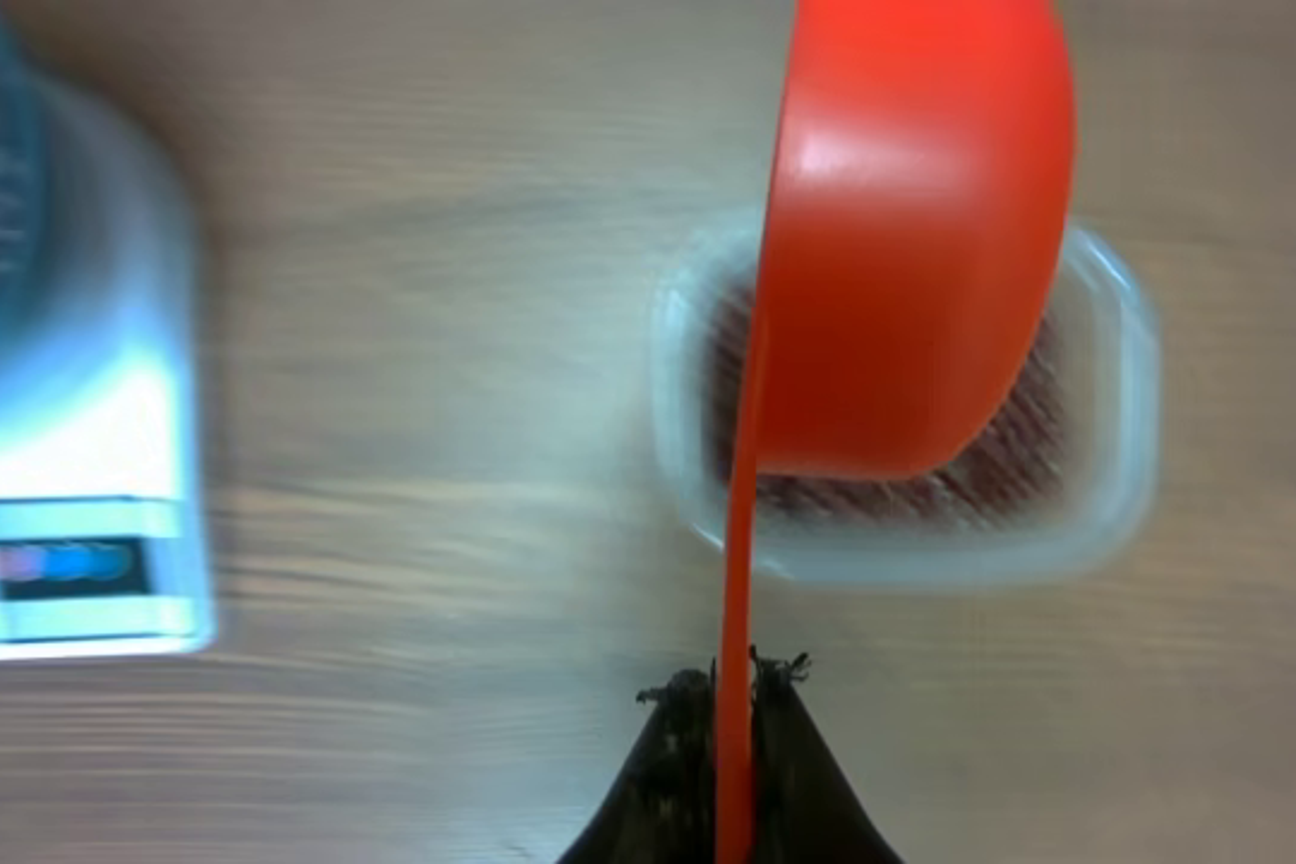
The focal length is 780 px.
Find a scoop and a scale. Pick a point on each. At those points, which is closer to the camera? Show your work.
Scoop: at (918, 195), depth ≈ 9.5 cm
Scale: at (97, 526), depth ≈ 28.0 cm
Depths: 9.5 < 28.0
Closer: scoop
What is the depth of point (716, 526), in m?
0.320
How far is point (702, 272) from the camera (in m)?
0.313
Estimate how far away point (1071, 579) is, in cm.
33.4
